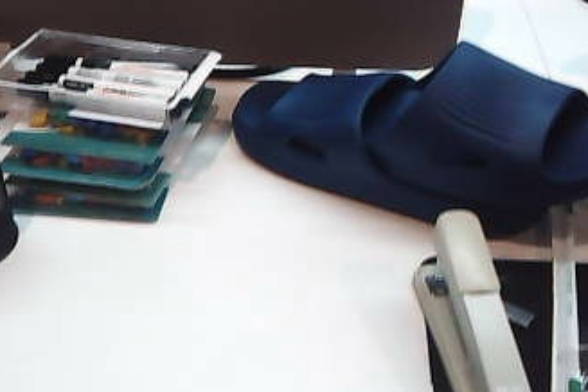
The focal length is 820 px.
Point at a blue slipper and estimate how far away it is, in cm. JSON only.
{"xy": [502, 142], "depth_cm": 56.7}
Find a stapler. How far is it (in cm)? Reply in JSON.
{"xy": [459, 286], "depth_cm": 49.1}
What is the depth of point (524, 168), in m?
0.562
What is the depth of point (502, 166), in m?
0.569
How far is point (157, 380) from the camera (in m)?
0.512
